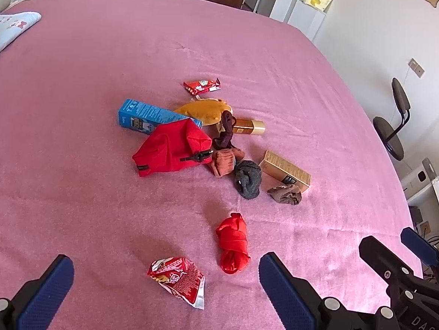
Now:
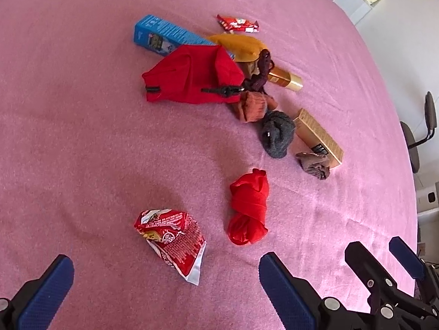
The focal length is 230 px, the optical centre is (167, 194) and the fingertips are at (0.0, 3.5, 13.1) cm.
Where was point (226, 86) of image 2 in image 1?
[198, 153]
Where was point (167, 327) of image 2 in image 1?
out of view
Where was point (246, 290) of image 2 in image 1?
[245, 307]
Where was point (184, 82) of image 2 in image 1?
[166, 157]
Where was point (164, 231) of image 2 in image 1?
[170, 274]
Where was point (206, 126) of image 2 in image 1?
[190, 187]
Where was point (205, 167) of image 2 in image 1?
[194, 221]
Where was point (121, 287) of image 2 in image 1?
[145, 321]
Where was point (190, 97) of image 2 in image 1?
[173, 167]
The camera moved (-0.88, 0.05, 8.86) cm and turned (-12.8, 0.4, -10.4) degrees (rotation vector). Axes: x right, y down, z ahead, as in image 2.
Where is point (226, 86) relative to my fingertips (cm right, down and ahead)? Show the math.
In image 1: (198, 153)
Lens distortion: too large to triangulate
Estimated depth ≈ 28.4 cm
Right of the camera ≈ 8.0 cm
Down from the camera ≈ -14.8 cm
From the fingertips = (right, down, depth) - fingertips = (8.0, -14.8, 28.4) - (0.0, 3.5, 13.1) = (8.0, -18.3, 15.3) cm
Between the fingers? no
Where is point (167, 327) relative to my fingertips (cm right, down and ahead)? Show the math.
In image 1: out of view, so can't triangulate
Estimated depth ≈ 24.1 cm
Right of the camera ≈ 0.0 cm
Down from the camera ≈ 15.9 cm
From the fingertips = (right, down, depth) - fingertips = (0.0, 15.9, 24.1) - (0.0, 3.5, 13.1) = (0.0, 12.4, 11.0) cm
Between the fingers? no
